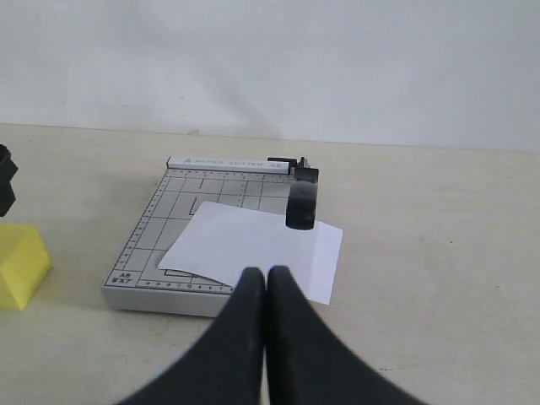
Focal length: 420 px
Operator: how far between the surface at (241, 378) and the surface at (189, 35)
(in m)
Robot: about 0.62 m
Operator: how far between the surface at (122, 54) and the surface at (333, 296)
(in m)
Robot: about 0.48 m
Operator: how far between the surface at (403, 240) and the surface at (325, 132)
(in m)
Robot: about 0.25 m
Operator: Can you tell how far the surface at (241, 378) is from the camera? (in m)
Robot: about 0.07 m
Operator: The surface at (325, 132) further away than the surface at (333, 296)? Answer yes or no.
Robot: yes
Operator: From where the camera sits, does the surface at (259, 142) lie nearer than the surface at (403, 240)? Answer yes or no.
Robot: no
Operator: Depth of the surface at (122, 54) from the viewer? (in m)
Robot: about 0.65 m
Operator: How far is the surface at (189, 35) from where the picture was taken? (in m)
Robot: about 0.62 m
